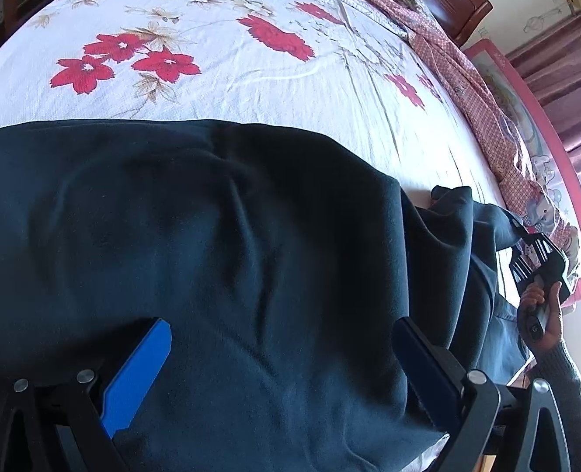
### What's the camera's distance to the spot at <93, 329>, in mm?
89

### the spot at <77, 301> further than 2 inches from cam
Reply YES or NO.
YES.

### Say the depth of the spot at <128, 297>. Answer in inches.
4.0

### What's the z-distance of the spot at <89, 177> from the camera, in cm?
10.6

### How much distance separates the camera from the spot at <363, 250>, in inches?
6.2

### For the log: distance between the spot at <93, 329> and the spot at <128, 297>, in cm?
2.3

